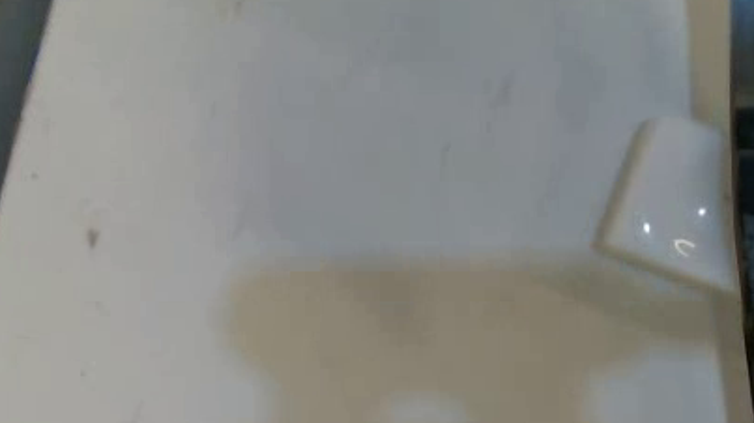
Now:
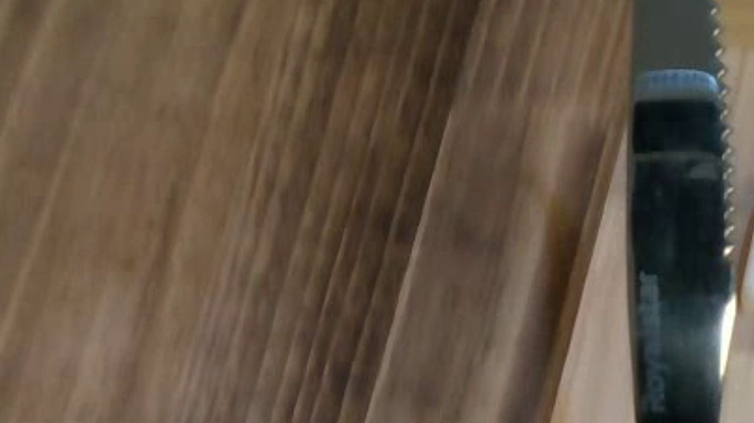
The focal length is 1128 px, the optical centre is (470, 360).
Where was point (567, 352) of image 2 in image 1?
out of view
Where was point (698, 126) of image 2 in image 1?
moved
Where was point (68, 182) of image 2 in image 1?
out of view
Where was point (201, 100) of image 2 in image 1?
out of view
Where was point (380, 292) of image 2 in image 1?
out of view
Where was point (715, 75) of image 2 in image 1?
moved
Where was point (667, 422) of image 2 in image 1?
moved
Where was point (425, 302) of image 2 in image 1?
out of view
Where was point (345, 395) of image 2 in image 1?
out of view
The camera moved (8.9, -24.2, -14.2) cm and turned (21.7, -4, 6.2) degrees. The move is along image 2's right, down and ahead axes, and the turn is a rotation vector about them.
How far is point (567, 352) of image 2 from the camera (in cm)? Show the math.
In image 1: out of view, so can't triangulate
Estimated depth ~ 31.7 cm
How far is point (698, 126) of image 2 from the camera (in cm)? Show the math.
In image 1: it moved, so can't triangulate
Estimated depth ~ 15.1 cm
